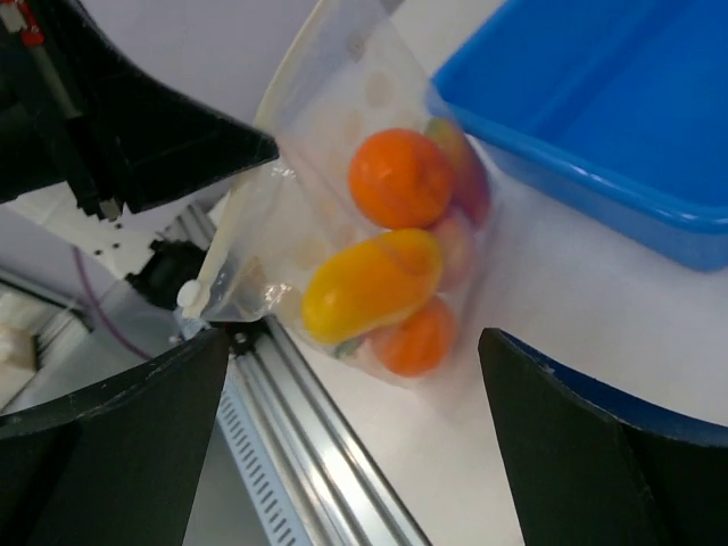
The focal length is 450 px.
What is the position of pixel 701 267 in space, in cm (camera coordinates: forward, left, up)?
(33.6, -25.7, 0.7)

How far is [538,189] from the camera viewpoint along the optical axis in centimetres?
45.0

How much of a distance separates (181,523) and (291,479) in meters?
0.370

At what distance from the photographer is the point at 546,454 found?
3.86 inches

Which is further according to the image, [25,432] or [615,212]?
[615,212]

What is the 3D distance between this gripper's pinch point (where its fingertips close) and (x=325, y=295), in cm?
13.6

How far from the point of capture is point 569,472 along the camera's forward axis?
0.088m

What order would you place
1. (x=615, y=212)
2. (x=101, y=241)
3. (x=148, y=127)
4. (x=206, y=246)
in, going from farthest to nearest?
1. (x=206, y=246)
2. (x=101, y=241)
3. (x=615, y=212)
4. (x=148, y=127)

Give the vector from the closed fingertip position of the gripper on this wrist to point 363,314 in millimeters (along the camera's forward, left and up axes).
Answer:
(142, -3, -4)

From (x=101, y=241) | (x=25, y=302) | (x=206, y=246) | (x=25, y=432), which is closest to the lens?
(x=25, y=432)

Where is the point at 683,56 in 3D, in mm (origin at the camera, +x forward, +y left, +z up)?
(435, -315, 218)

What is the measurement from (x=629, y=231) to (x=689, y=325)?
86mm

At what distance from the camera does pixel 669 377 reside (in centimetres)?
32.3

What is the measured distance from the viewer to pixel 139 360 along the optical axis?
696 millimetres

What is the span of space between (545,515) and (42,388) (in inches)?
37.54

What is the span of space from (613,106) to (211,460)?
23.26 inches

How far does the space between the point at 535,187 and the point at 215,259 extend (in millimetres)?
334

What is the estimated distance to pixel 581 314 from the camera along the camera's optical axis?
1.237 feet

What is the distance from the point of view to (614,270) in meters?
0.379

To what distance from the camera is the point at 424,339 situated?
0.336 m

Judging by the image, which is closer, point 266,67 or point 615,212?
point 615,212

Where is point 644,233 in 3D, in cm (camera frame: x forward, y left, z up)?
(34.7, -22.0, 3.4)

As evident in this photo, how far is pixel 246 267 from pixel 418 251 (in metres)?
0.121

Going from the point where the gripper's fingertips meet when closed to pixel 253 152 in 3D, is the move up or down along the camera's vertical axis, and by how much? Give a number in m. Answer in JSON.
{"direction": "up", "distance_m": 0.090}

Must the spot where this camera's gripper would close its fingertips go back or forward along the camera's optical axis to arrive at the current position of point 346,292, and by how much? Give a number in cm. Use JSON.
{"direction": "forward", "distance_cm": 13.6}

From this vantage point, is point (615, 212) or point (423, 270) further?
point (615, 212)

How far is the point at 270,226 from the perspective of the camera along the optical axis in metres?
0.276
